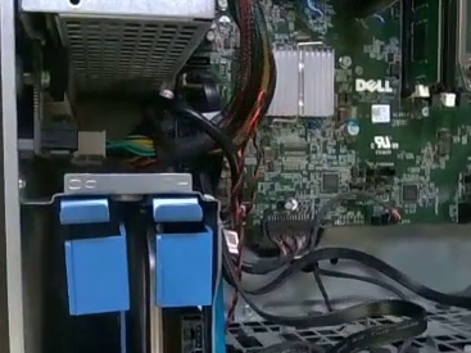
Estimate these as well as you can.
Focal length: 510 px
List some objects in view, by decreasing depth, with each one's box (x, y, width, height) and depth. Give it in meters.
1. black cable: [308, 191, 89, 58]; 0.325 m
2. black cable: [241, 248, 55, 27]; 0.322 m
3. multicolored wire bundle: [107, 135, 50, 23]; 0.246 m
4. black cable: [167, 100, 74, 89]; 0.244 m

